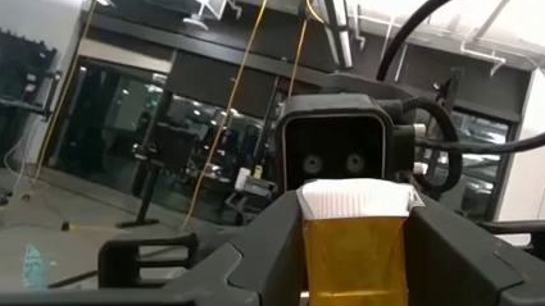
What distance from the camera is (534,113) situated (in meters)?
4.707

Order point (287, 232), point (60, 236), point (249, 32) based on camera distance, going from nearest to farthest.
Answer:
point (287, 232), point (60, 236), point (249, 32)

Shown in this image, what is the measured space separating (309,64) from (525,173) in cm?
285.8

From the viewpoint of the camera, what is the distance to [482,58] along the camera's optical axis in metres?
4.887

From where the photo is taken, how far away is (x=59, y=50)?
5204 mm

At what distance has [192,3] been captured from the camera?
16.164 ft

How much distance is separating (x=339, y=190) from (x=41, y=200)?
17.484ft

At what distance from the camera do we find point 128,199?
17.331ft

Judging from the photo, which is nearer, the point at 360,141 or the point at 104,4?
the point at 360,141

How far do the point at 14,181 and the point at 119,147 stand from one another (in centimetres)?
116.9

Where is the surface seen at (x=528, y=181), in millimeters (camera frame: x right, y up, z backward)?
(2968, -330, -4542)

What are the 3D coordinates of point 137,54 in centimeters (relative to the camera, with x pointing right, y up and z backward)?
(-172.7, 128.5, -549.7)

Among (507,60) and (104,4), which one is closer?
(507,60)

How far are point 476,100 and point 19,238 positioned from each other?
499.4 centimetres

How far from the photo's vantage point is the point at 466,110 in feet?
16.481

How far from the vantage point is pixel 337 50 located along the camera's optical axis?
4738mm

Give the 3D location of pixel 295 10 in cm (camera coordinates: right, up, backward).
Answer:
(29.4, 176.4, -506.5)

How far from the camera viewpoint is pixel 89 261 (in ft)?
11.301

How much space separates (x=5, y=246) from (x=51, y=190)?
2.135m

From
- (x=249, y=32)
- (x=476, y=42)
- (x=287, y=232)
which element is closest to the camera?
(x=287, y=232)

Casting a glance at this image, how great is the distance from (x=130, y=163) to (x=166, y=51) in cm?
149.3

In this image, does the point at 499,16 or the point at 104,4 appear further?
the point at 104,4

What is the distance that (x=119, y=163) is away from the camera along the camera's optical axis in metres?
5.417
